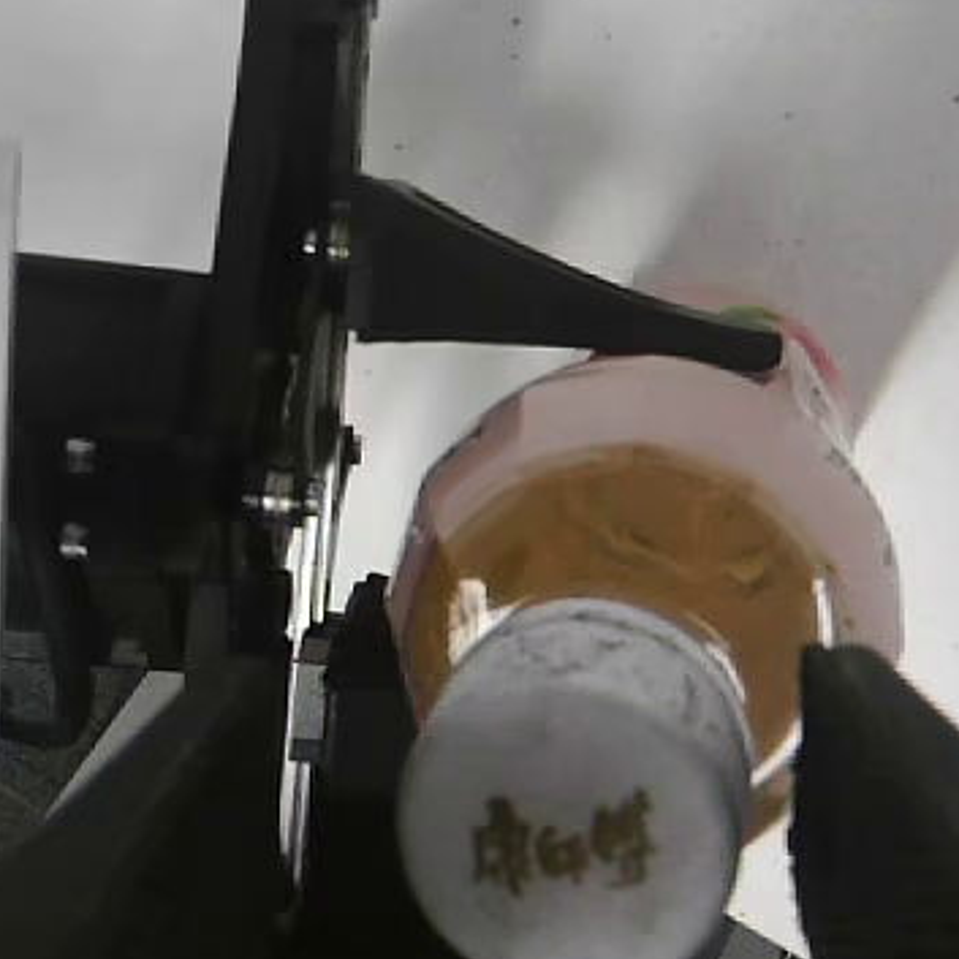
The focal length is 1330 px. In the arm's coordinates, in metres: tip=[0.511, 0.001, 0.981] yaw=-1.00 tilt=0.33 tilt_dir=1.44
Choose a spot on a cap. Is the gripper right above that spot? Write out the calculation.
Cap: pixel (574, 808)
Going straight down, the gripper lands at: (540, 751)
Offset right in the image ≈ 0.006 m
Offset up in the image ≈ 0.002 m
Image right, in the arm's axes = (cos(yaw), sin(yaw)) = (cos(-1.00), sin(-1.00)) = (0.540, -0.841)
Image up, in the arm's axes = (-sin(yaw), cos(yaw)) = (0.841, 0.540)
Move = offset right * image right + offset up * image up = 0.006 * (0.540, -0.841) + 0.002 * (0.841, 0.540) = (0.005, -0.004) m
Goal = tip + move = (0.511, 0.001) + (0.005, -0.004) = (0.516, -0.003) m
Distance to move = sqrt(0.005^2 + (-0.004)^2) = 0.006 m
Lined up (within 0.02 m)? 0.006 < 0.02, so yes
